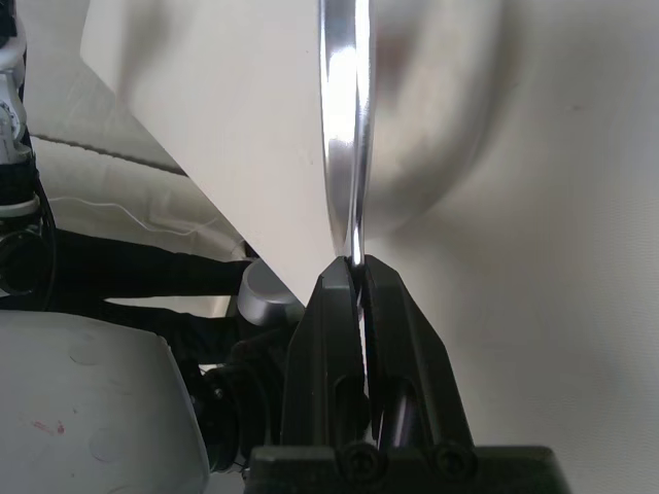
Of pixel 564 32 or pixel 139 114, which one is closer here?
pixel 564 32

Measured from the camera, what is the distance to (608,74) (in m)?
0.130

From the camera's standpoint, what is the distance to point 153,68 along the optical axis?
1.336 ft

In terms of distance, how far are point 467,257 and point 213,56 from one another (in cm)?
25.6

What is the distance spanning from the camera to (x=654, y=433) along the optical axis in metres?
0.127

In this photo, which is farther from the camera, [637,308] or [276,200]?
[276,200]

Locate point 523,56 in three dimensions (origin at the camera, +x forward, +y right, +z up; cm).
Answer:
(14.5, 7.2, 6.8)

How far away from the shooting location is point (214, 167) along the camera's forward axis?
1.038 ft

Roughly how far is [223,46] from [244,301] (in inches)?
15.14

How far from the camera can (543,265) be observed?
14.9cm

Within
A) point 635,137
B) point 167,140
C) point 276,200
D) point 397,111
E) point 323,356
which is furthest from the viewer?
point 167,140

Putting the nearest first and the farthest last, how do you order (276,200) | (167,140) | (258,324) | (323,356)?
(323,356) < (276,200) < (167,140) < (258,324)

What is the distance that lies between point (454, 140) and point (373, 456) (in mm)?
141

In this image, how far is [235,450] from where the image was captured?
0.328 m

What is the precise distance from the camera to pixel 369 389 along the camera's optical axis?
7.6cm

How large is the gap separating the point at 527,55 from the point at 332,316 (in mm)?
127

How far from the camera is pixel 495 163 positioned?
158 mm

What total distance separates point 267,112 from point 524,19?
161mm

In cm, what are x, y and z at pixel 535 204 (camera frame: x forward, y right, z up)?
(15.0, 7.9, 1.5)

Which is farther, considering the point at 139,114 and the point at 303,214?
the point at 139,114

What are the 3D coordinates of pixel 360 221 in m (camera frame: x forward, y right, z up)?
(0.099, 0.009, 0.006)

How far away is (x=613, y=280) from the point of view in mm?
134

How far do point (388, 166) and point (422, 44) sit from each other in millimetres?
54
